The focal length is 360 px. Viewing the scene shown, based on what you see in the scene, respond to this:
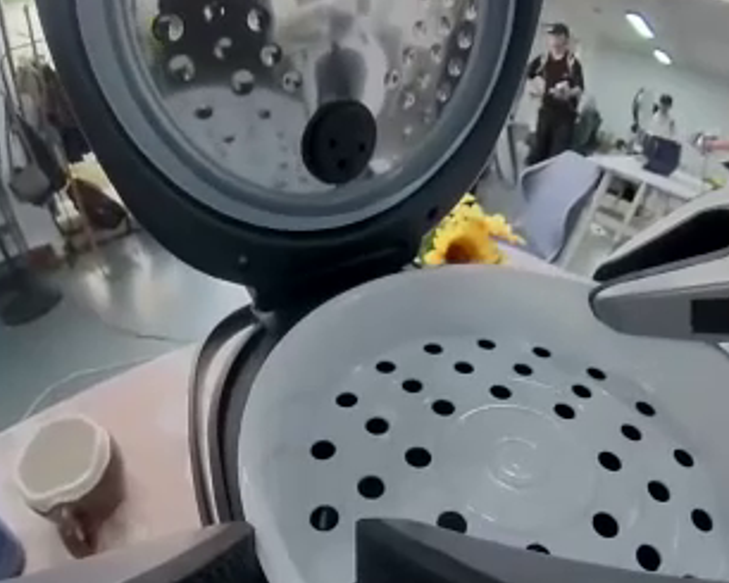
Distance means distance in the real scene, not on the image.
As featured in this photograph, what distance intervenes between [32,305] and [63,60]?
2.39 meters

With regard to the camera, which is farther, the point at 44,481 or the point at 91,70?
the point at 44,481

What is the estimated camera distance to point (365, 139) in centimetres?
19.0

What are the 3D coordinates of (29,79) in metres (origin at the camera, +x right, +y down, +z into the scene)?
(-1.908, -1.387, 1.494)

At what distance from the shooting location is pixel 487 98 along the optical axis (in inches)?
8.80

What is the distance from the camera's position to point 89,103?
0.10 m

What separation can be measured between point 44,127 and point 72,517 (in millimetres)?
2465

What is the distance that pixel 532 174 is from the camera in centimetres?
159.9

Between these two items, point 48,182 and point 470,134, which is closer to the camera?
point 470,134

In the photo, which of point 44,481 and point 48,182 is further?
point 48,182

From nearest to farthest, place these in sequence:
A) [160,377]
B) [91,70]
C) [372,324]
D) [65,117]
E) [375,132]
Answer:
[91,70] → [372,324] → [375,132] → [160,377] → [65,117]

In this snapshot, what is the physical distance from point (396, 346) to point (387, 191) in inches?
4.07

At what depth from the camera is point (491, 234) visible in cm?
44.5

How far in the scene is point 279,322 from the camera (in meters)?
0.20

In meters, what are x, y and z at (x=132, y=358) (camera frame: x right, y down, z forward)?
(-1.027, 0.277, 1.375)

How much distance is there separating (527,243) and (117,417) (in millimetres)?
1580

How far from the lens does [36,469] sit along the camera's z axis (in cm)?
20.4

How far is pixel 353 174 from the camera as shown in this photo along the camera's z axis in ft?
0.64

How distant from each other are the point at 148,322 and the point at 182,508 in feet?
5.31

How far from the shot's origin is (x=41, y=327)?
4.830ft

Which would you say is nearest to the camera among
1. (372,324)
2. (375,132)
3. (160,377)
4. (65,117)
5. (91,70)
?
(91,70)

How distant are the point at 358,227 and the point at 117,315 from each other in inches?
74.81

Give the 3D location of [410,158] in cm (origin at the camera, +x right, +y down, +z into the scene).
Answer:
(2.9, -8.0, 21.8)
